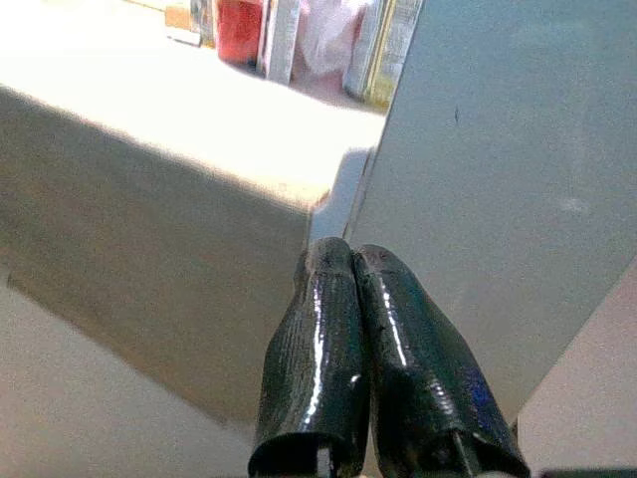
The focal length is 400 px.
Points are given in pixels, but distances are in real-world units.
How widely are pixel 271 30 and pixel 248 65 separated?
0.072m

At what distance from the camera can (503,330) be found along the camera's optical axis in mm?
158

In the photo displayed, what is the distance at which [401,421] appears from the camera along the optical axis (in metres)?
0.058

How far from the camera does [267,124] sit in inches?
11.31

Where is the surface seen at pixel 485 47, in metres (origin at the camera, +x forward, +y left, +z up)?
(0.128, -0.054, 0.060)

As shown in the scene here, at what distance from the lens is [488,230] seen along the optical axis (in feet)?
0.485

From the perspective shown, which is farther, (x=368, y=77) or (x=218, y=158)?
(x=368, y=77)

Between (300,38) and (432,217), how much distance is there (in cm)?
42.0

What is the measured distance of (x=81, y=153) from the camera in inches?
9.14

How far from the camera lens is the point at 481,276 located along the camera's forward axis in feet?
0.508

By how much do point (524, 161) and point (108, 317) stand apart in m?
0.282

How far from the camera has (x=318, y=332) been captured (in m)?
0.063

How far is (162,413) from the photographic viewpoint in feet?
1.064

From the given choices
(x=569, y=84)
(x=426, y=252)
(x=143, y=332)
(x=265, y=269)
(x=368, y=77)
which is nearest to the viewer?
(x=569, y=84)

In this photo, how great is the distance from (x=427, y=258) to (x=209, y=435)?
237 mm

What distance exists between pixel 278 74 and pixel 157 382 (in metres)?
0.380

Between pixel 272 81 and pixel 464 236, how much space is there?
0.395m

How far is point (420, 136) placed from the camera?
5.81 inches

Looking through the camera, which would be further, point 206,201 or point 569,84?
point 206,201

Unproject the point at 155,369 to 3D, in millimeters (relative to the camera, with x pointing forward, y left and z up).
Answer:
(293, 119, -99)

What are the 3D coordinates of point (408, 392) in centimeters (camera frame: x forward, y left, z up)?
(5.8, -1.3, -2.3)

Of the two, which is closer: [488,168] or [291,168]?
[488,168]

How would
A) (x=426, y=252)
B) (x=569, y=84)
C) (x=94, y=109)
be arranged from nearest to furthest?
(x=569, y=84) → (x=426, y=252) → (x=94, y=109)
